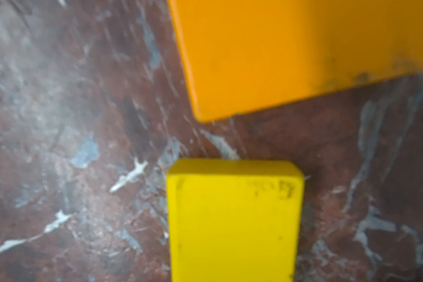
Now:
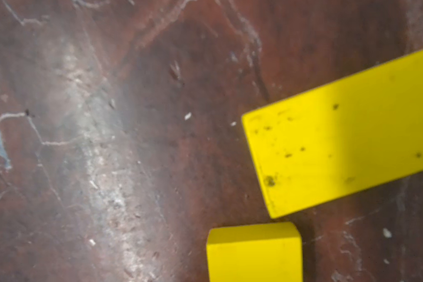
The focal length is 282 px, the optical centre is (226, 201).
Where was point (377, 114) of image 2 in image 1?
out of view
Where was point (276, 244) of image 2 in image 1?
moved
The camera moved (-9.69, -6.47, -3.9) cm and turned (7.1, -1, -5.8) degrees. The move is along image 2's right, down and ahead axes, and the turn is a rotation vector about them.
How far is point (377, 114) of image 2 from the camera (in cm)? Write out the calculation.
In image 1: out of view, so can't triangulate
Estimated depth ≈ 7.8 cm
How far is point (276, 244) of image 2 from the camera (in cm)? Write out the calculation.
In image 1: it moved, so can't triangulate
Estimated depth ≈ 8.7 cm
